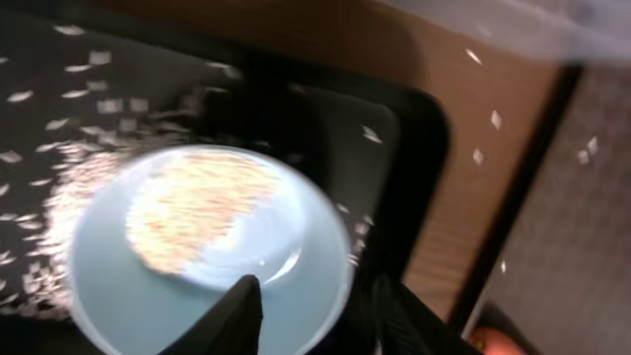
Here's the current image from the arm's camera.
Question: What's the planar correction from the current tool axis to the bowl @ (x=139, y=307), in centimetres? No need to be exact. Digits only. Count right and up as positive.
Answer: (-9, -6)

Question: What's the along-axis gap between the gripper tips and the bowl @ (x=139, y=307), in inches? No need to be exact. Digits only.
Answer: 2

